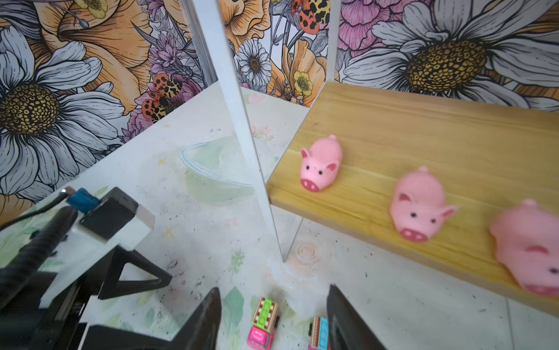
(1) Not the length, the width: how wide is the pink pig near column 323, row 157? Reply in plain English.
Solution: 3.8 centimetres wide.
(2) Distance of the pink pig near column 323, row 157 from the lens? Reply in plain English.
Solution: Estimated at 15.9 centimetres.
